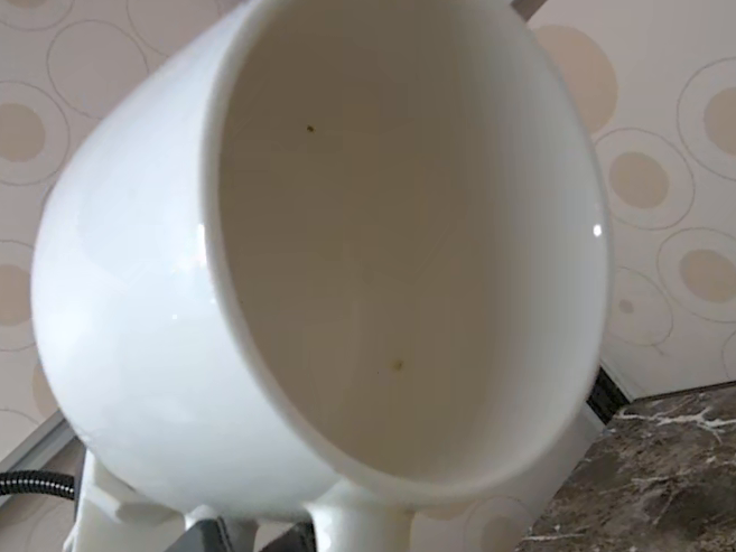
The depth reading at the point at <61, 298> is 5.5 in.
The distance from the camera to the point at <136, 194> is 4.6 in.
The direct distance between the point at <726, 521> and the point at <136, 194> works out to 24.0 in.
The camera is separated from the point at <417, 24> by 5.4 in.
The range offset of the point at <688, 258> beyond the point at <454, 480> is 25.4 in.
